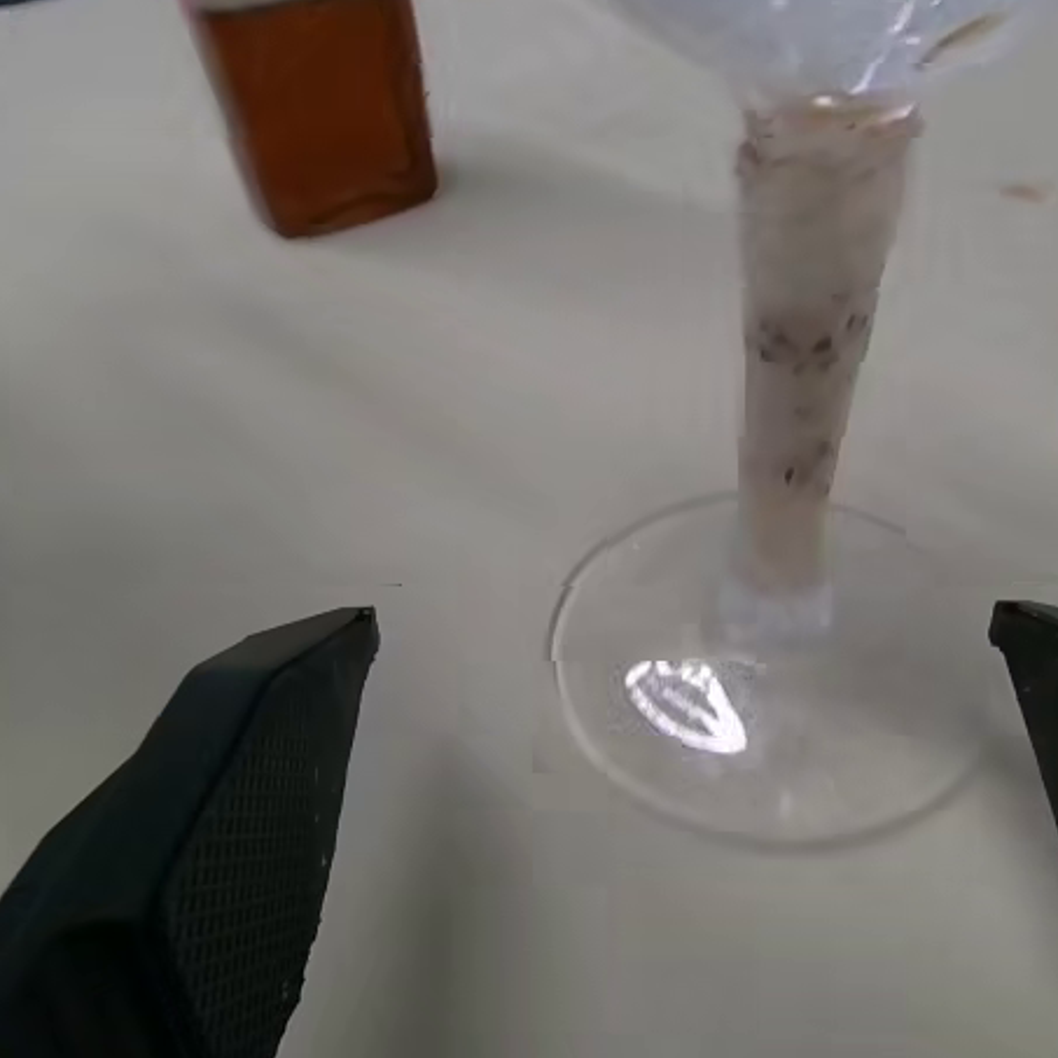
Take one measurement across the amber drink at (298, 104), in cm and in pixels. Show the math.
True span ≈ 5.6 cm
Opposite edges: (223, 116), (424, 86)
Span in the image = √((424 - 223)² + (116 - 86)²) = 203 px
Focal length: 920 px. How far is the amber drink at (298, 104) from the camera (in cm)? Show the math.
Distance from the camera = focal length · true span / span in the image = 920 · 5.6 / 203 = 25.4 cm
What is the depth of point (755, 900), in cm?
11.2
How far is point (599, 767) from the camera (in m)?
0.127
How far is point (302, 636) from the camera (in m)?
0.088
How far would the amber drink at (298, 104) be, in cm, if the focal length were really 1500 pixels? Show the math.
Distance from the camera = focal length · true span / span in the image = 1500 · 5.6 / 203 = 41.4 cm
